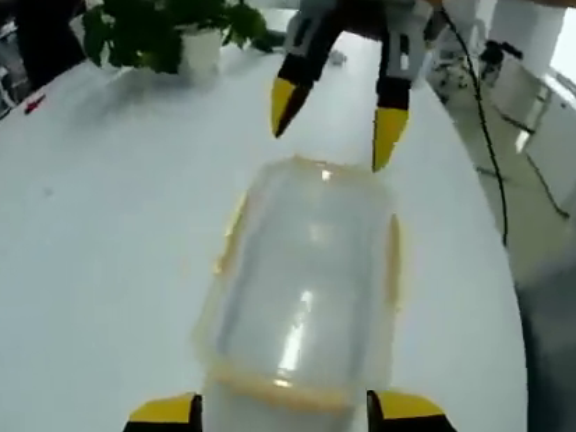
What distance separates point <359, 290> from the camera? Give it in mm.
247mm
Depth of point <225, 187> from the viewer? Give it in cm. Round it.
33cm
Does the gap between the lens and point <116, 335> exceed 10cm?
Yes
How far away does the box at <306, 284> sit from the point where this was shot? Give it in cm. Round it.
25cm
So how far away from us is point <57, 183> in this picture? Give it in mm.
329mm
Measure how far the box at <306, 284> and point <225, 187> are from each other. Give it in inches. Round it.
6in
